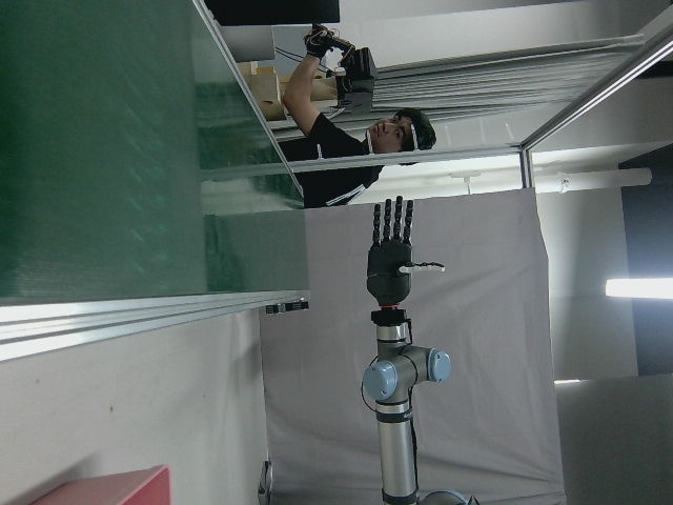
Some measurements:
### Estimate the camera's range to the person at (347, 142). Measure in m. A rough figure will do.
The person at (347, 142) sits about 1.8 m away.

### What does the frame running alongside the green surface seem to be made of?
Metal, probably aluminium

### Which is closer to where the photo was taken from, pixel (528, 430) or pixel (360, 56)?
pixel (528, 430)

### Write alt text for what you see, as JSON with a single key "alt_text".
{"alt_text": "A sideways view of a workspace with a robot arm ending in a black five-fingered hand, a green surface, and a person in a dark top holding up a black device."}

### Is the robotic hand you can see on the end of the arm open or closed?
Open, with fingers extended

